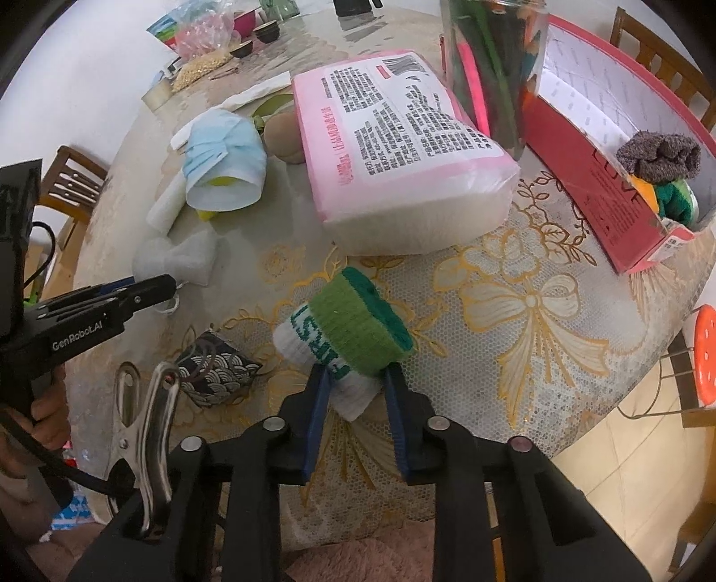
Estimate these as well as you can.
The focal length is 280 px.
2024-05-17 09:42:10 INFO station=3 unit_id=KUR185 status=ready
What distance separates the rolled green-and-white knitted sock near (345,343) from pixel (460,136), in centimeters? No need to be exact. Number only.
10

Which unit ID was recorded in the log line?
The unit ID recorded is KUR185.

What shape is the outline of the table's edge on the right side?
Curved, like a rounded oval

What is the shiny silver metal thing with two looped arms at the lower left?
A metal spring clamp

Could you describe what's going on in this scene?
A black two-fingered gripper reaches over a cluttered table covered with a gold floral tablecloth, where a small knitted item lies between its fingers. Around it are a pink and white package, a blue face mask, a patterned pouch and an open box, while a hand holds another black device at the left. Wooden chairs and a tiled floor can be seen around the table.

how far away is the rolled green-and-white knitted sock near (345,343) from the camera in this shot
Report lengths in centimeters. No need to be exact. Number only.
11

